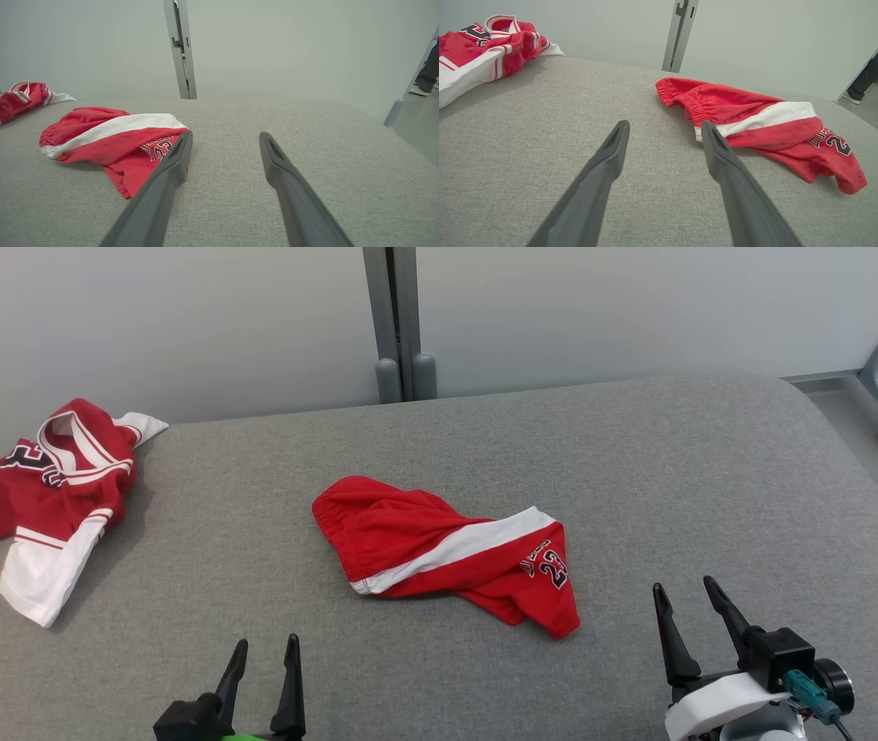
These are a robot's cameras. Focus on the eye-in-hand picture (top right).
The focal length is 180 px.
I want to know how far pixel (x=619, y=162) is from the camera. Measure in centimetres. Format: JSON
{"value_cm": 8.5}
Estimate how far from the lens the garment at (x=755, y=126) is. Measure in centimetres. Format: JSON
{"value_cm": 22.7}
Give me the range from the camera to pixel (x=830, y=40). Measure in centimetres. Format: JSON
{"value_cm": 72.6}
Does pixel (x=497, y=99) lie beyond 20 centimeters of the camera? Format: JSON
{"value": true}
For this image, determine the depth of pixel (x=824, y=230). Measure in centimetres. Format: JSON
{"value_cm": 18.9}
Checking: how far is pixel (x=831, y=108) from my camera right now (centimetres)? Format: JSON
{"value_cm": 48.3}
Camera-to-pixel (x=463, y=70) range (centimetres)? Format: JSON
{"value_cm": 20.8}
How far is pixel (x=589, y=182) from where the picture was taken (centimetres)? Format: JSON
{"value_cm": 6.8}
